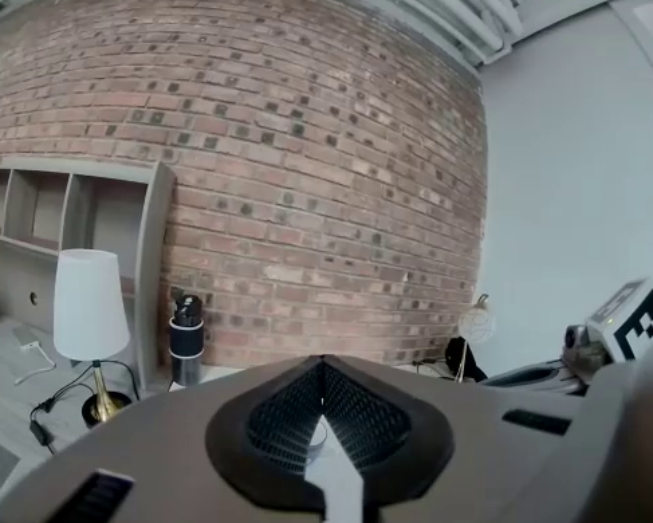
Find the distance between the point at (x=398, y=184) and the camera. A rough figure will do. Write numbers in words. Seven hundred thirty-seven millimetres.
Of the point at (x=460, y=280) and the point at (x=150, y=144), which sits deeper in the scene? The point at (x=460, y=280).
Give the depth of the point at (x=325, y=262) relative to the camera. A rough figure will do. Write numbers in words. Six hundred sixty-seven millimetres.
